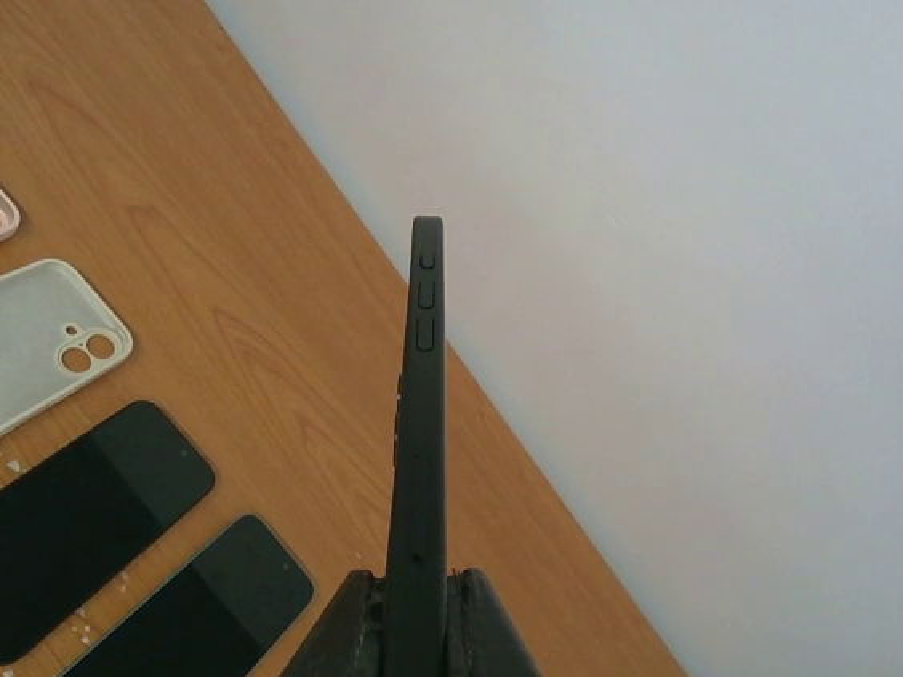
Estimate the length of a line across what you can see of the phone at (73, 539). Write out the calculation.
Physical span ≈ 7.1 cm
Opposite edges: (19, 477), (108, 580)
Span in pixels = √((108 − 19)² + (580 − 477)²) = 136 px
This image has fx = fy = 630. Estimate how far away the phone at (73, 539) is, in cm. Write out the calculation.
Distance from the camera = focal length × physical span / span in pixels = 630 × 7.1 / 136 = 32.9 cm
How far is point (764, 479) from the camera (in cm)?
50.5
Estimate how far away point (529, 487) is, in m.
0.589
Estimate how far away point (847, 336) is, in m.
0.426
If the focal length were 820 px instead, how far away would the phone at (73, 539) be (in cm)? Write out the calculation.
Distance from the camera = focal length × physical span / span in pixels = 820 × 7.1 / 136 = 42.8 cm
